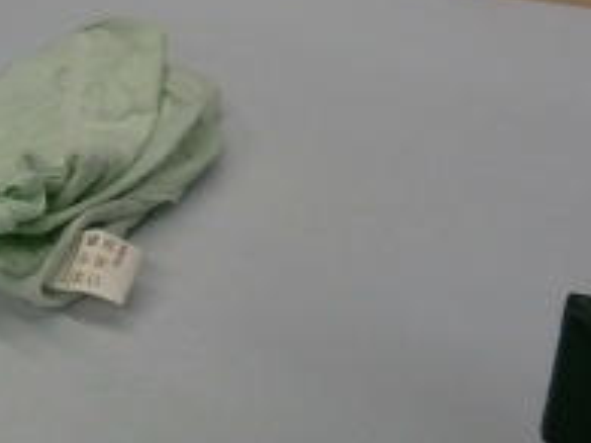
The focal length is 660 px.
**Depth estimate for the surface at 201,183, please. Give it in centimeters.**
23.7cm

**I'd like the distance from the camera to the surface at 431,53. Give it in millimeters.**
326mm

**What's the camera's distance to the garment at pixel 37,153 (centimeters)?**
21.0cm

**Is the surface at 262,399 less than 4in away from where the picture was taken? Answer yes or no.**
no

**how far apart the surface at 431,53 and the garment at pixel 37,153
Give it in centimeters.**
19.4cm

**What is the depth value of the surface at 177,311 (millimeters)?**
186mm

